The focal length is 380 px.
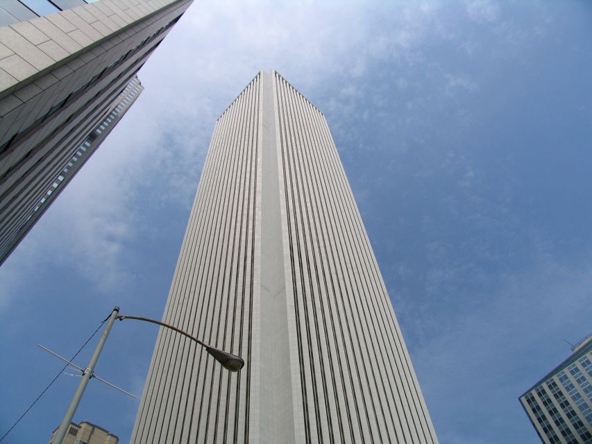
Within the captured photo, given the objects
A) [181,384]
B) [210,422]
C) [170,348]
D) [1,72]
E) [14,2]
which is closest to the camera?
[1,72]

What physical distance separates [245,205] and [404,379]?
3687 centimetres

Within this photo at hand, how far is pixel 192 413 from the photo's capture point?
41750 millimetres

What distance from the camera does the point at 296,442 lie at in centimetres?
3562

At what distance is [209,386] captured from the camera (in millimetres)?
42844

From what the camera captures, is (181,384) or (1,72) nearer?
(1,72)

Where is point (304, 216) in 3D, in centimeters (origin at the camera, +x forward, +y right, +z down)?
(6400, 142, -89)

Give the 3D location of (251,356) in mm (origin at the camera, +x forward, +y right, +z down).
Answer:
(42656, -5035, 15301)

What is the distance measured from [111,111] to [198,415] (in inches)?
2531

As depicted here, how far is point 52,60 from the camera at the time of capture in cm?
1395

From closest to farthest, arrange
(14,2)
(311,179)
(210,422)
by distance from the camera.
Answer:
(14,2) → (210,422) → (311,179)

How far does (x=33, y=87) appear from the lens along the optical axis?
1349cm

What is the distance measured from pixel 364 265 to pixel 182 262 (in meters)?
34.3

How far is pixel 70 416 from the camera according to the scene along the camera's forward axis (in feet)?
30.3

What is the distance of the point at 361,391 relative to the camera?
4459cm

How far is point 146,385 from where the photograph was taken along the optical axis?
5606 cm

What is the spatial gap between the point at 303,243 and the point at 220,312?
663 inches

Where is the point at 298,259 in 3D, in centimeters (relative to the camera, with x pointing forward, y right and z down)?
(5556, 31, 558)

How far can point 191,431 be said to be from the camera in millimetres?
39906

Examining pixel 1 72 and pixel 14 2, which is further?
pixel 14 2

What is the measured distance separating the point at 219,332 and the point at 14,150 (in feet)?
116

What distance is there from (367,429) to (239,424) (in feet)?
45.9

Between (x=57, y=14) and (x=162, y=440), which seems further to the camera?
(x=162, y=440)
